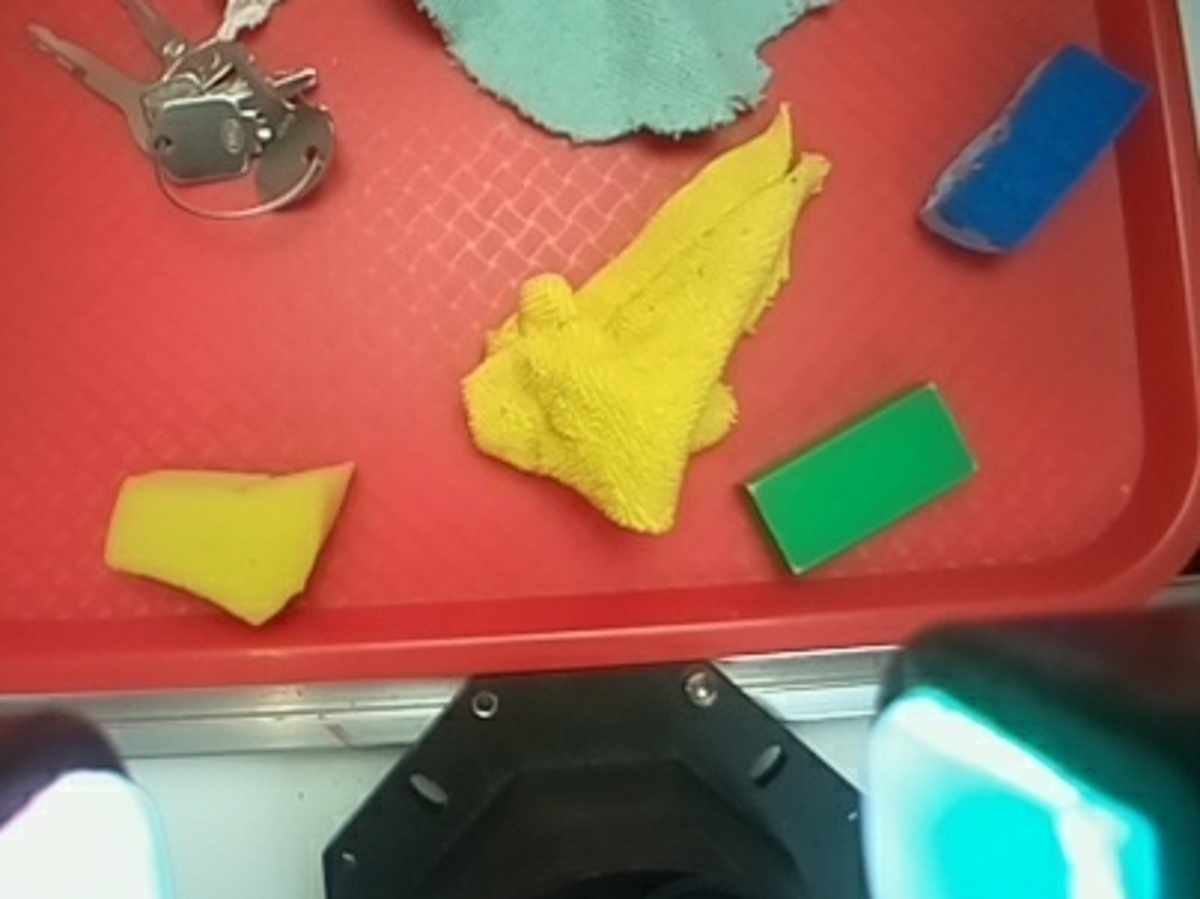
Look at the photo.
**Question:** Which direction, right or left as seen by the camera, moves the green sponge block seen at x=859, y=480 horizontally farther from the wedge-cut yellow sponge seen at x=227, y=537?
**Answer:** right

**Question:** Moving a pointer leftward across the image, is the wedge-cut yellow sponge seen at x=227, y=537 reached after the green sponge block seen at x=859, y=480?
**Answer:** yes

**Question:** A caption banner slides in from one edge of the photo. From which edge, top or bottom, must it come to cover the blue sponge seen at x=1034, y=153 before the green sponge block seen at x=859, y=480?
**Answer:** top

